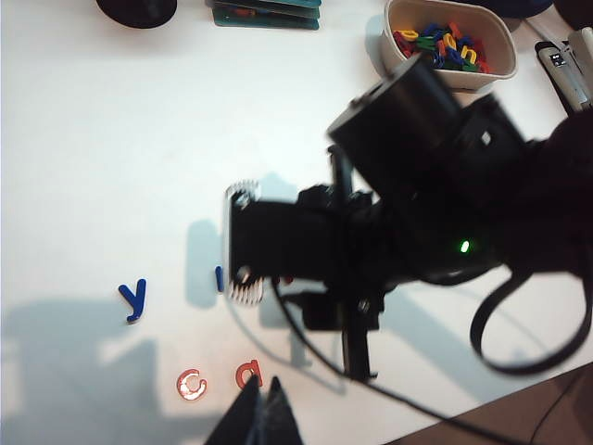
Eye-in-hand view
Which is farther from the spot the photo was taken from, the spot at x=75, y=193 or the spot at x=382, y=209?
The spot at x=75, y=193.
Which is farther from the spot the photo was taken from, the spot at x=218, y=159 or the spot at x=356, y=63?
The spot at x=356, y=63.
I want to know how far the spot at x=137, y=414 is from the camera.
13.4 inches.
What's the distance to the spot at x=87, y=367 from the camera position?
13.4 inches.
